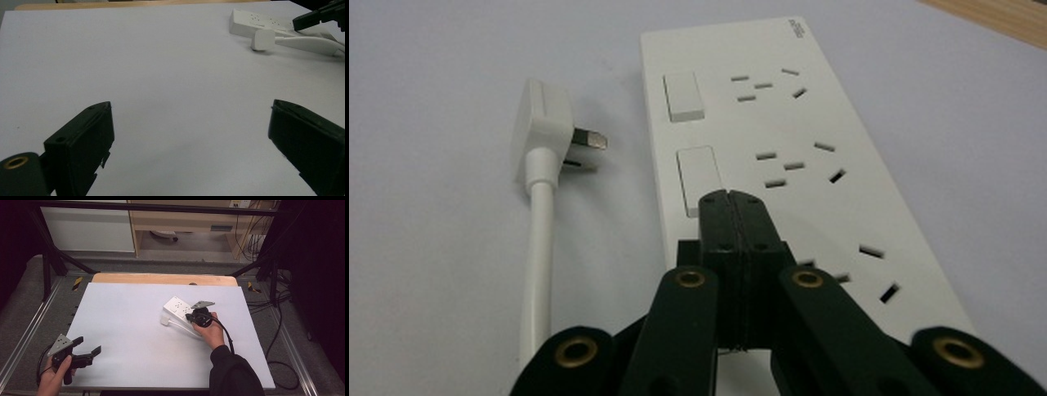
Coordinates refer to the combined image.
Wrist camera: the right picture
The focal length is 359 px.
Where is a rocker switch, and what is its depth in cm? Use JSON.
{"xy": [699, 180], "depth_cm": 12.9}
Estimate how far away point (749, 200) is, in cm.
9.7
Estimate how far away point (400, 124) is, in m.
0.179
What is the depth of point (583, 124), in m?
0.178
